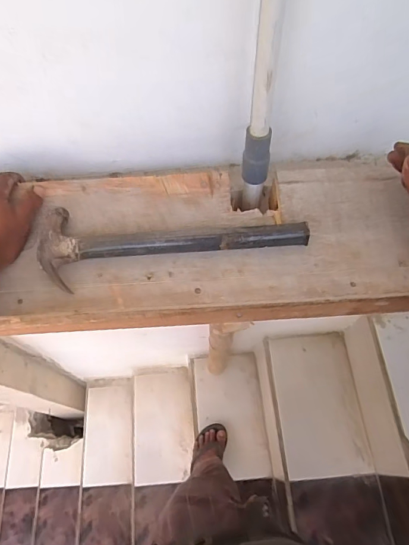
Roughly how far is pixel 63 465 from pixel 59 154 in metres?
1.695

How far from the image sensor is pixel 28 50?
1.294ft

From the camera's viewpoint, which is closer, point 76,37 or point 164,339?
point 76,37

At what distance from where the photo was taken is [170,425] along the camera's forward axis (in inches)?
59.55

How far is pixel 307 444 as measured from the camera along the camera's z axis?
3.609ft

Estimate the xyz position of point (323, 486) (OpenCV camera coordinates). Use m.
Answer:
(0.322, 0.579, 1.060)

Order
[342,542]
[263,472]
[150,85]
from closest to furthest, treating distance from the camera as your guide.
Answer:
1. [150,85]
2. [342,542]
3. [263,472]

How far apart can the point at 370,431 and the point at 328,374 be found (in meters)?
0.185

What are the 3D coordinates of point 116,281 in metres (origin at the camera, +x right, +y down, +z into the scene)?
(-0.098, 0.010, 0.436)

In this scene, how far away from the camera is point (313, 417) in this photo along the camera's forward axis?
1.131 m

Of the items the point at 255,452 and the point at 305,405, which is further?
the point at 255,452

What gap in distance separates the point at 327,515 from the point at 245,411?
0.372m

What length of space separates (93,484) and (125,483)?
0.418 ft

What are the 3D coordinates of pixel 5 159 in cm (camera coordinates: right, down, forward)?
(-26.4, -15.0, 52.2)

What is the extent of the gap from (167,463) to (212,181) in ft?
4.167

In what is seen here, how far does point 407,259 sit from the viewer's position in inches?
17.50

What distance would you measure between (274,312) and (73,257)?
0.785 feet

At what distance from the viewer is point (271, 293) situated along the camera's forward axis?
1.410ft

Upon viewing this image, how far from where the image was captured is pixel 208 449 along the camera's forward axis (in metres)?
1.246

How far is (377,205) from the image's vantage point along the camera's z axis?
47.9 centimetres

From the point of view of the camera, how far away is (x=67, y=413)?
1846 mm

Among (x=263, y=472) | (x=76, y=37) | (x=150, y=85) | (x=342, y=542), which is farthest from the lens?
(x=263, y=472)

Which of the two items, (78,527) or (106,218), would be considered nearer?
(106,218)
